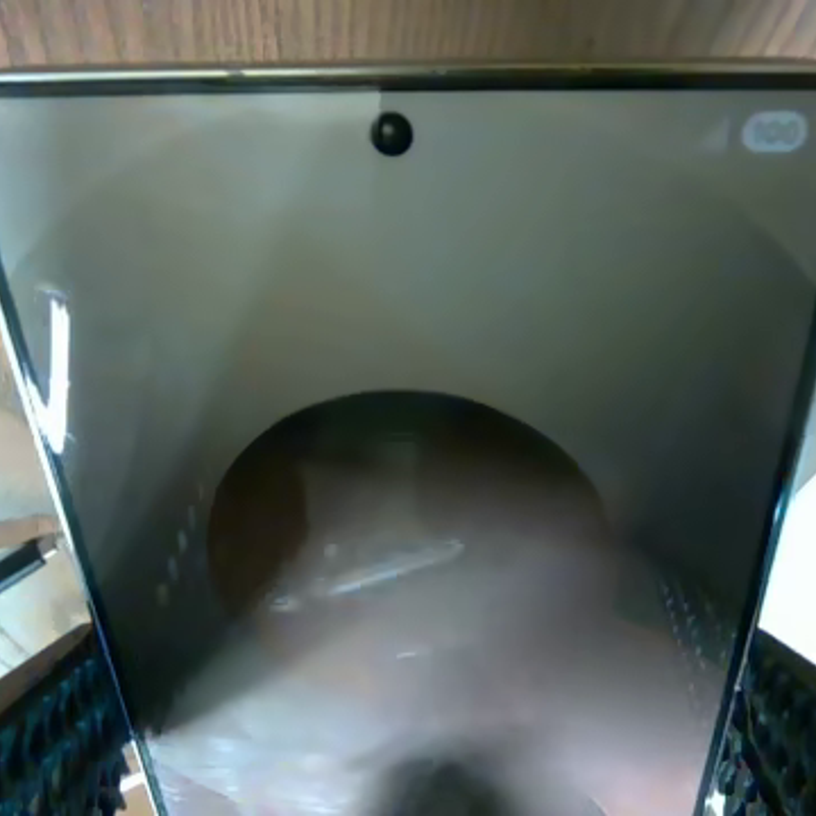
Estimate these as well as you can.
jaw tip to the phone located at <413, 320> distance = 0.047 m
